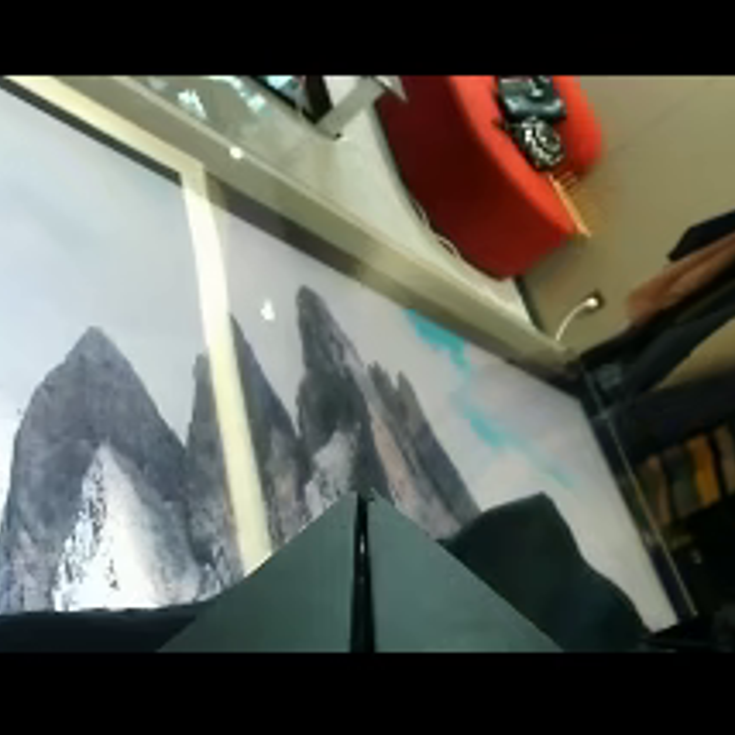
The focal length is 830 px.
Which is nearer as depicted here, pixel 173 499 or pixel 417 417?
pixel 173 499

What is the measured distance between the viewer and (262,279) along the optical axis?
886 mm

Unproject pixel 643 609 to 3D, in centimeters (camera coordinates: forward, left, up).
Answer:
(119.0, -39.6, -34.7)

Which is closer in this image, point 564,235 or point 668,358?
point 668,358

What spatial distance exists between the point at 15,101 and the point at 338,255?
17.65 inches

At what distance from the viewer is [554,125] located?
4.726 meters

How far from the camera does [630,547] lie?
1.277 m

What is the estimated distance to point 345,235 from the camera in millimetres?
1105

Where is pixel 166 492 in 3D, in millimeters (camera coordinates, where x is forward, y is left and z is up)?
(604, 148, -93)

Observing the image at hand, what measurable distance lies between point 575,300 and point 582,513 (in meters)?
3.294

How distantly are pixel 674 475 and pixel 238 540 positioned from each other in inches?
39.82

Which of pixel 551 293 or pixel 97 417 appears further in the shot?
pixel 551 293

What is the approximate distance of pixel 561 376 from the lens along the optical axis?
1505 millimetres

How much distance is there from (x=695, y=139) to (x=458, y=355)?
3.586 m

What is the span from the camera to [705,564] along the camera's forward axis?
4.791ft

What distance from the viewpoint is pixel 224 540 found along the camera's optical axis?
627 millimetres

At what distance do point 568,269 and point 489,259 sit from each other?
1.625 feet

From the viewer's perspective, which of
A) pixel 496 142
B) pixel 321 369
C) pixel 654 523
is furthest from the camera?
pixel 496 142

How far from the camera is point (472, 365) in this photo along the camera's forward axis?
1.215 meters

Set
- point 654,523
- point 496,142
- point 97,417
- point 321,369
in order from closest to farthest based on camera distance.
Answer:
point 97,417 → point 321,369 → point 654,523 → point 496,142

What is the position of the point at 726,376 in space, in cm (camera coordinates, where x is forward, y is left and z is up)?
(146.9, -63.0, -1.5)

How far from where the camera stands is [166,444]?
0.631 metres

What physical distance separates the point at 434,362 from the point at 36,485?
67.9 cm
